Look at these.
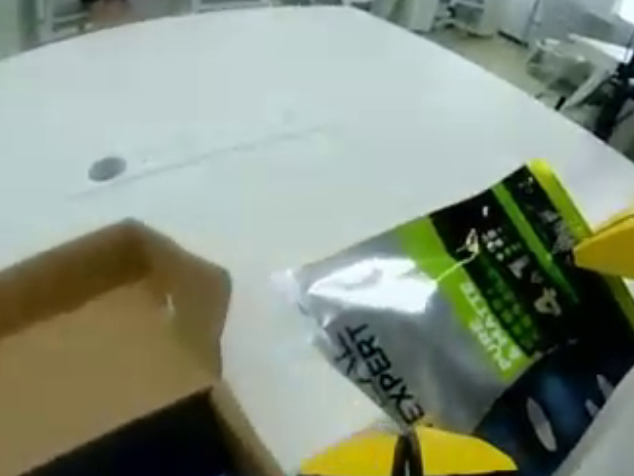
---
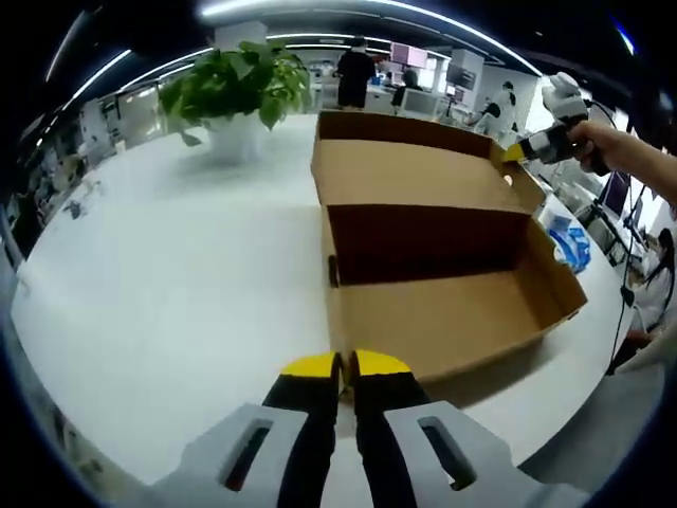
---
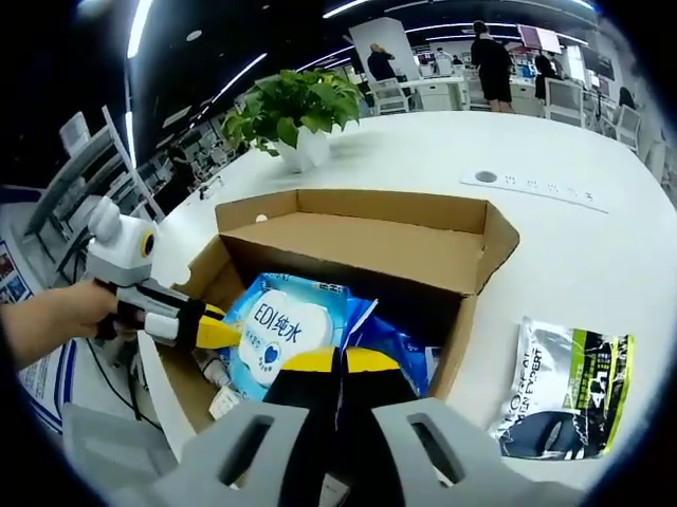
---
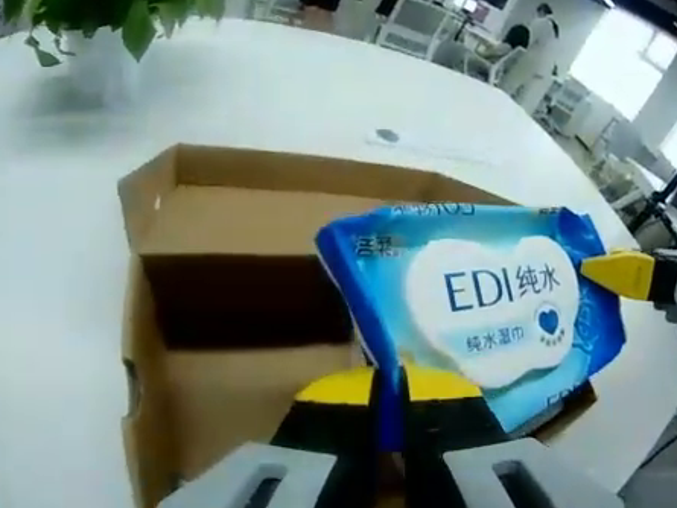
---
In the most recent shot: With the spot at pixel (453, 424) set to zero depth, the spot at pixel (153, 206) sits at 13.2 cm.
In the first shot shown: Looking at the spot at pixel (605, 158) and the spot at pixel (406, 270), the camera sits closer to the spot at pixel (406, 270).
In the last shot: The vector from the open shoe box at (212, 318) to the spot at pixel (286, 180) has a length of 16.2 cm.
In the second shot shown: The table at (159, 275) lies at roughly 22.3 cm from the camera.
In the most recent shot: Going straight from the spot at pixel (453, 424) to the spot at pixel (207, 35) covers 83.9 cm.
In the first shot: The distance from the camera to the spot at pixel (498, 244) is 16.8 cm.
